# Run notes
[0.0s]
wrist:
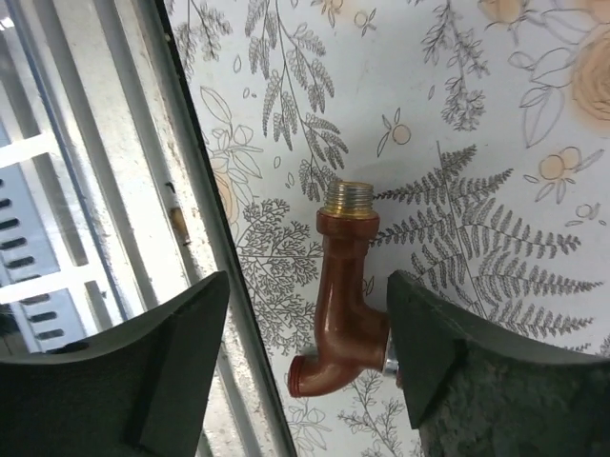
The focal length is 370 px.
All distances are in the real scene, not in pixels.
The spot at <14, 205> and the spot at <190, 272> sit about 102mm from each other.
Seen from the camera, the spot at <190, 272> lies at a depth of 193mm.
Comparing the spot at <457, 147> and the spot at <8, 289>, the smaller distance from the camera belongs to the spot at <457, 147>.
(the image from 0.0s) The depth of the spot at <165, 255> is 193mm.
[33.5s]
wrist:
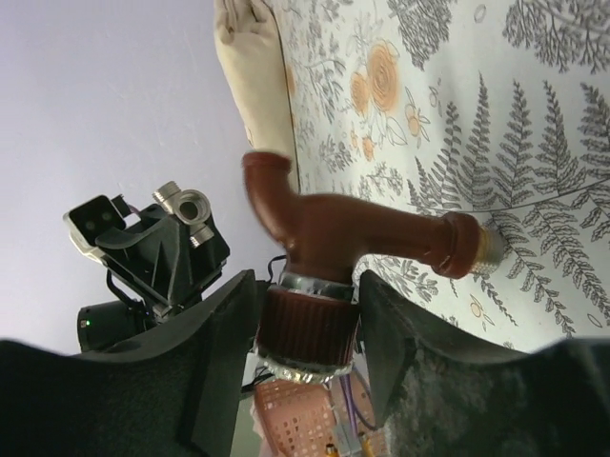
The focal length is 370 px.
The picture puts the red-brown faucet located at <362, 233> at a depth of 137mm.
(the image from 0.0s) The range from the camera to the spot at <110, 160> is 186mm.
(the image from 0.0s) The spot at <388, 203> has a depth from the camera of 173mm.
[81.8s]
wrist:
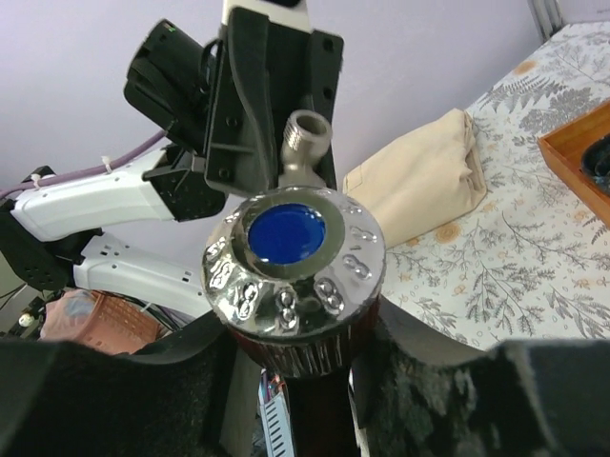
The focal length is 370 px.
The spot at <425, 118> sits 787mm from the camera.
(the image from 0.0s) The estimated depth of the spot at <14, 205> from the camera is 197mm.
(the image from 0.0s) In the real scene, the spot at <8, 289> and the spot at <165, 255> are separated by 99mm, point to point.
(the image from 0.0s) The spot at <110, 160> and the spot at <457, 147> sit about 167mm from each other.
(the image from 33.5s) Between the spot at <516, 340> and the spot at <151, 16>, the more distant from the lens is the spot at <151, 16>.
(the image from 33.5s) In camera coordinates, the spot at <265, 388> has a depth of 906mm.
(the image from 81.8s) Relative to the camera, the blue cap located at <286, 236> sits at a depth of 87mm.
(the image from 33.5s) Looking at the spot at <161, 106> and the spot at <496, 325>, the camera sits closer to the spot at <496, 325>.
